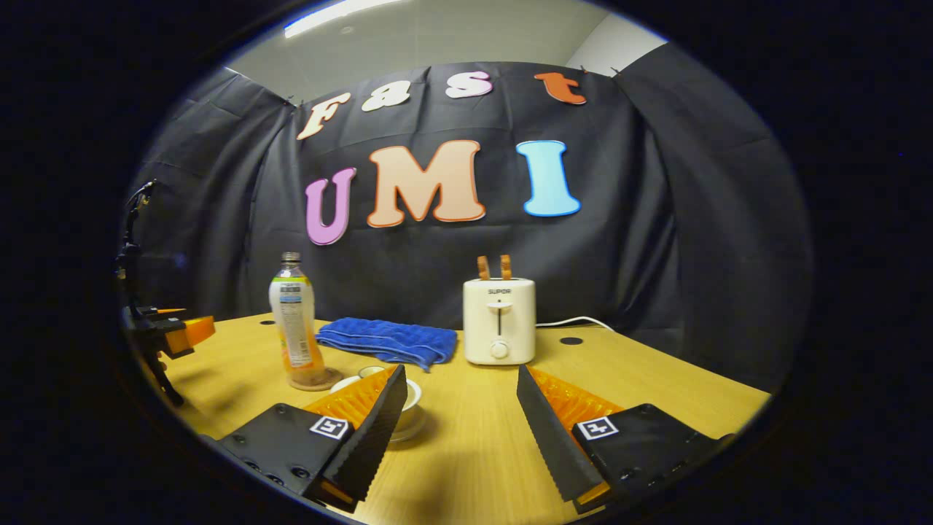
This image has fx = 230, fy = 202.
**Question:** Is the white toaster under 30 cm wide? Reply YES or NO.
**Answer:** YES

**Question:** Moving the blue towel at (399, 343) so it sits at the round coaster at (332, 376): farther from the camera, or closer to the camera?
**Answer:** closer

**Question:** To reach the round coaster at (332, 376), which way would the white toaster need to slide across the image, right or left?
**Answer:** left

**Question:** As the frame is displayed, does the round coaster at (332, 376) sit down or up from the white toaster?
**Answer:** down

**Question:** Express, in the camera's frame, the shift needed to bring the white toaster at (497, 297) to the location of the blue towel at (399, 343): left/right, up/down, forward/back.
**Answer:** left 18.8 cm, down 11.9 cm and forward 5.7 cm

